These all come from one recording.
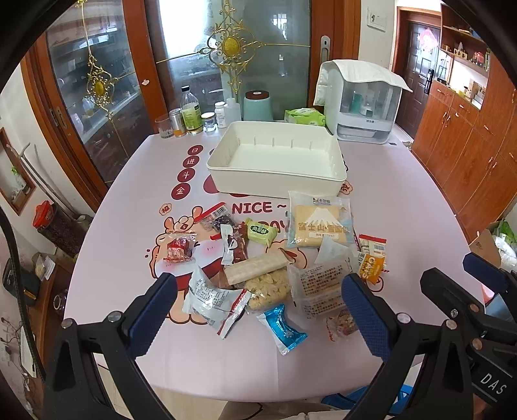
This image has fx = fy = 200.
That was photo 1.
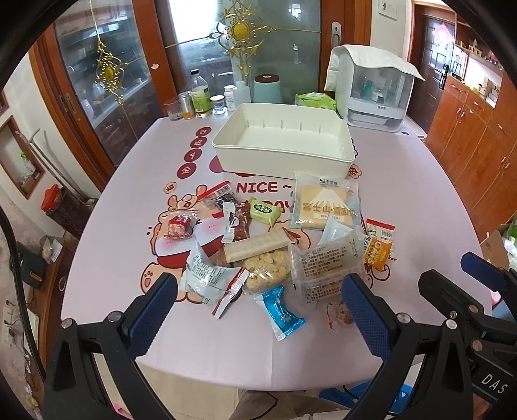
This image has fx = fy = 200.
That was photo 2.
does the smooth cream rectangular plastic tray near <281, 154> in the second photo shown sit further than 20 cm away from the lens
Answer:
yes
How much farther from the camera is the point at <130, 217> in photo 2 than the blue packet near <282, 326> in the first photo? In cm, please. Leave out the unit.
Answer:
15.1
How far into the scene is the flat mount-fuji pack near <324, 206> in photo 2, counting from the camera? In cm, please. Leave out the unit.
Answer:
36.7
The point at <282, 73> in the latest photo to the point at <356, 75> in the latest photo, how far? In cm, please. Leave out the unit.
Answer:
31.3
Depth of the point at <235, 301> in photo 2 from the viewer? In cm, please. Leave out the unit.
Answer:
30.5
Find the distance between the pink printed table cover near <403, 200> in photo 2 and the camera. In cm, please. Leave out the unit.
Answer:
39.4
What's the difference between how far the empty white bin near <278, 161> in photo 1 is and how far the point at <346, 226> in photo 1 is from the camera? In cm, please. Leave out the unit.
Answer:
16.3
